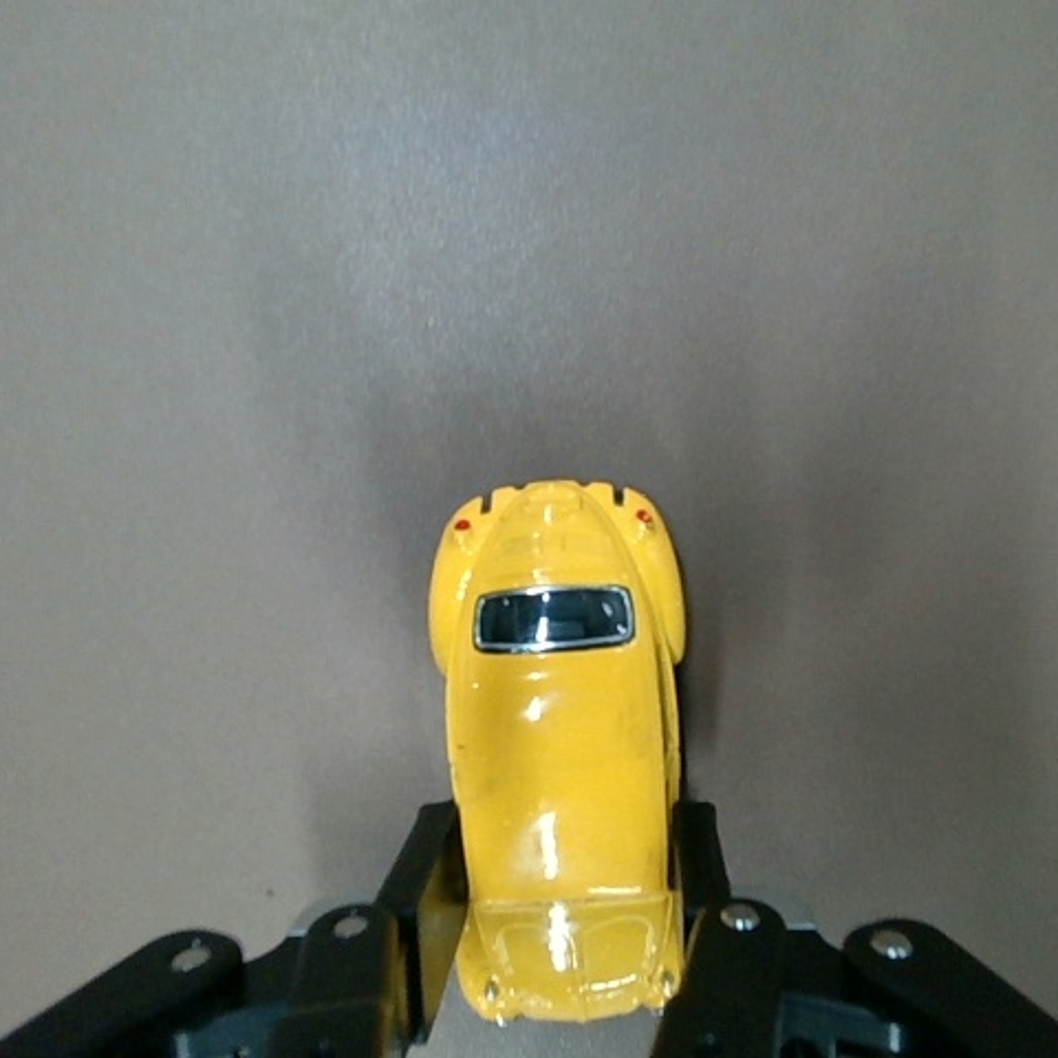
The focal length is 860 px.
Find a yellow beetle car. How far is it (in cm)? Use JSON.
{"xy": [558, 629], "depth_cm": 14.6}
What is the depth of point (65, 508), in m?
0.169
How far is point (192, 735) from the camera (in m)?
0.176
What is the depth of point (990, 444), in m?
0.174
